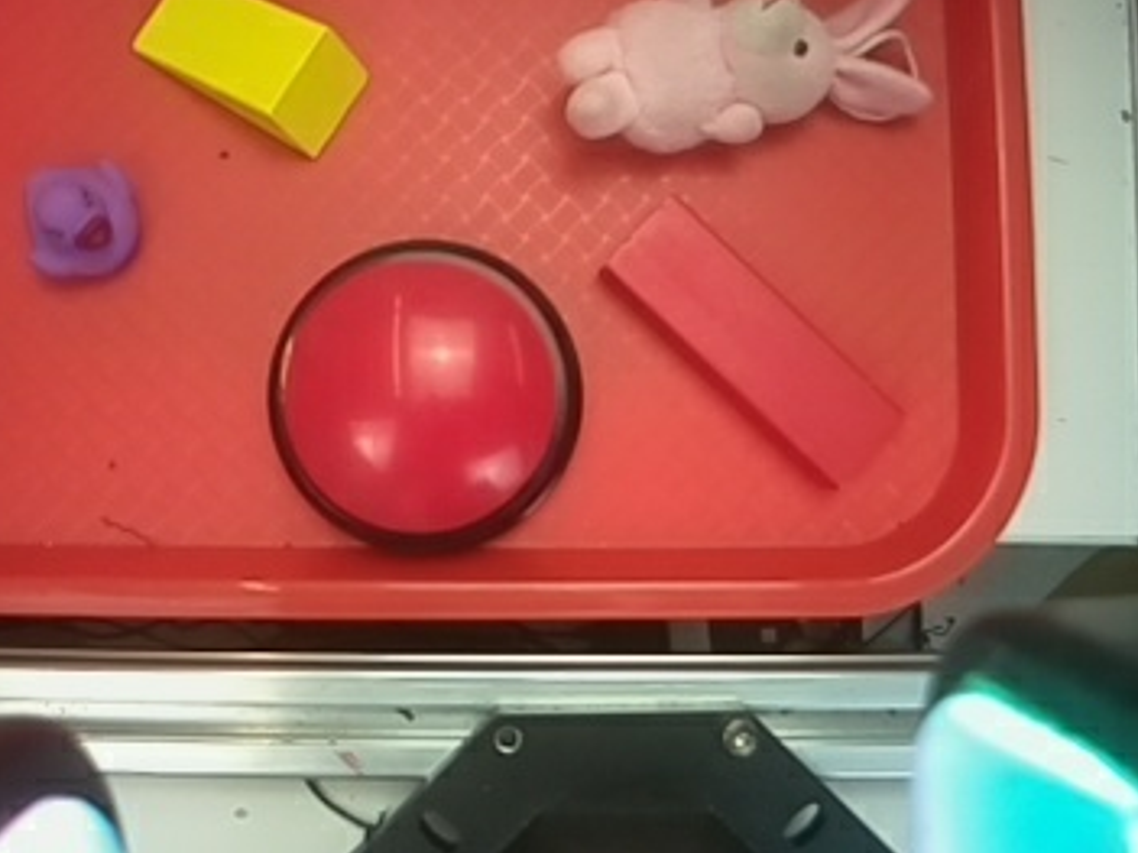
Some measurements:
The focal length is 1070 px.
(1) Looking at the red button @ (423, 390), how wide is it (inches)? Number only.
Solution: 3.3
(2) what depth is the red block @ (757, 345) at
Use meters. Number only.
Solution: 0.304
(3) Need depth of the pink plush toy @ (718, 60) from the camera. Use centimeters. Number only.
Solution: 30.1
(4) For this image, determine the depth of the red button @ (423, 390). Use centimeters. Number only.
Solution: 27.9
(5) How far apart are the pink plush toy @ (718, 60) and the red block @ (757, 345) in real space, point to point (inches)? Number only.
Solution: 3.2
